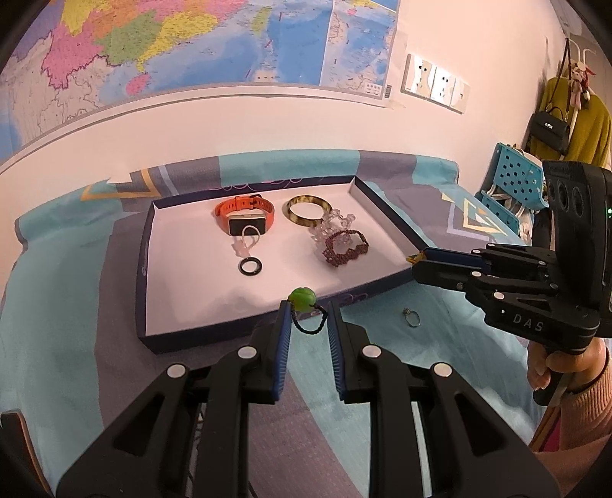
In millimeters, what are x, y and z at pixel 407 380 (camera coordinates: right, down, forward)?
(35, 46, 66)

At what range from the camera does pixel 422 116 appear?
424mm

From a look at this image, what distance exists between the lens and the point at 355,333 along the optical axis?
0.090m

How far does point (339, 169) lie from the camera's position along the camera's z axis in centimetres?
41.3

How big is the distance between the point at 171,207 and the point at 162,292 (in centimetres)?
12.3

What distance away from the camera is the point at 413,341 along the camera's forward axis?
0.191 m

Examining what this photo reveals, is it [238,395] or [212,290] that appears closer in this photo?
[238,395]

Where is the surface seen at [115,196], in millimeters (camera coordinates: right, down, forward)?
(-291, -78, 263)

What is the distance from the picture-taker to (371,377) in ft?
0.225

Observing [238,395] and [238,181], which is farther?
[238,181]

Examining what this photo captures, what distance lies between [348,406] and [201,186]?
33.7 centimetres

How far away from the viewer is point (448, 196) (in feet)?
1.433

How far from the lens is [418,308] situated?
0.221 metres

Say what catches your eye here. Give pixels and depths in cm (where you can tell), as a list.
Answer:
- shallow box [151, 245]: 21.9 cm
- knobbly clear crystal bracelet [332, 226]
- small silver ring [411, 318]
- smooth amber-toned bangle [308, 208]
- small black ring [251, 266]
- orange watch [244, 216]: 24.9 cm

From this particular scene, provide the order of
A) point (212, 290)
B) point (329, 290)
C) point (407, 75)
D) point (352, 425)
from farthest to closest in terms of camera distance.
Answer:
1. point (407, 75)
2. point (329, 290)
3. point (212, 290)
4. point (352, 425)

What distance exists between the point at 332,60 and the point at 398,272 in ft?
1.097

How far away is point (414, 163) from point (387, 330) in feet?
1.411

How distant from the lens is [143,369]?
5.30 inches
